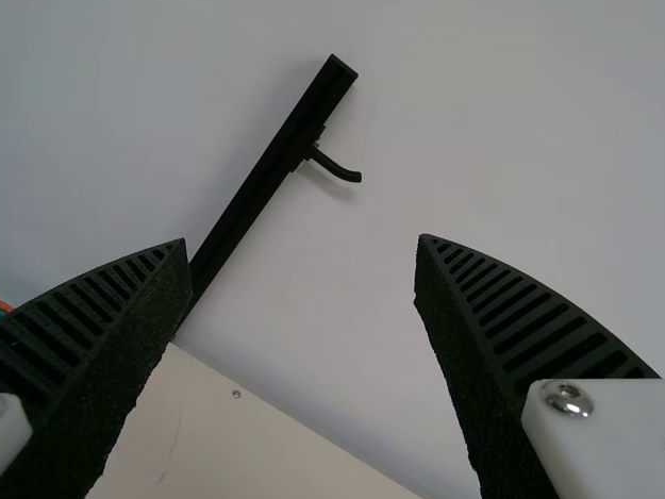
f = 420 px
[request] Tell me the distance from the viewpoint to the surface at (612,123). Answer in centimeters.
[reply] 51.6 centimetres
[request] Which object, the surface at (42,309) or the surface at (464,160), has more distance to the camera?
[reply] The surface at (464,160)
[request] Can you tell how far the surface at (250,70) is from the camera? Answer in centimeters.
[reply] 52.5 centimetres
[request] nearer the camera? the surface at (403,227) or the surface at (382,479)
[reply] The surface at (403,227)
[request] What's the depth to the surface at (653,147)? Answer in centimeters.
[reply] 52.2 centimetres
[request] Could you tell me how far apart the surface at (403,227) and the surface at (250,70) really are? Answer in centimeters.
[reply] 29.1 centimetres
